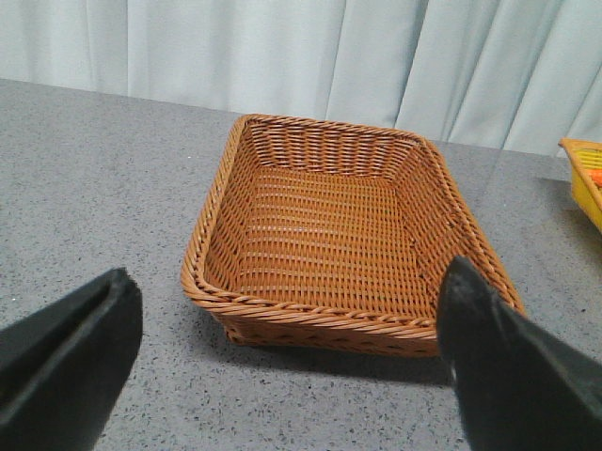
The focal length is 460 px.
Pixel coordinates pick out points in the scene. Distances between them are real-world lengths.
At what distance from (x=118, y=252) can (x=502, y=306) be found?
1.292 feet

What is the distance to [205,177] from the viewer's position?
558 millimetres

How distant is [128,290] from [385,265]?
1.210ft

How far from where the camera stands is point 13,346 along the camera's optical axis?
6.6cm

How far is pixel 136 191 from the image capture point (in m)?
0.51

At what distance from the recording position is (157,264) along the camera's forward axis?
1.359 feet

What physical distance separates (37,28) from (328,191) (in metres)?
0.51

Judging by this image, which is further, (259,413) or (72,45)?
(72,45)

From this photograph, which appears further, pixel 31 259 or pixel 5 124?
pixel 5 124

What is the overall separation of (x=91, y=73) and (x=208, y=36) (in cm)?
19.5

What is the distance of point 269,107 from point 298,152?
199 mm

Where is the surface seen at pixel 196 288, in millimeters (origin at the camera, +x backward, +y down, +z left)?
(-298, 54, 68)

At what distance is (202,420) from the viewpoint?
295 millimetres

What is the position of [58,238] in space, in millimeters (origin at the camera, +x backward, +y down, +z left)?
(-426, 31, 223)

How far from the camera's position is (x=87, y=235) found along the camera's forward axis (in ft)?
1.43

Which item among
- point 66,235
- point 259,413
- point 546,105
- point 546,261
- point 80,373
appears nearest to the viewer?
point 80,373

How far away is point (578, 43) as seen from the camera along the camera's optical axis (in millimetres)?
684

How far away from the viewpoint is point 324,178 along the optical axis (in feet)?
1.89

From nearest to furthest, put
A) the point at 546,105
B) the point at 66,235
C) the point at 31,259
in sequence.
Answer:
the point at 31,259 < the point at 66,235 < the point at 546,105

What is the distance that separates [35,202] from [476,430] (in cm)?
48.7

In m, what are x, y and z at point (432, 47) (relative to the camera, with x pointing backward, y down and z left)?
(-0.681, -0.231, -0.192)

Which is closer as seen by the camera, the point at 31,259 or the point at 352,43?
the point at 31,259

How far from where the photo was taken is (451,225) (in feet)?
1.44
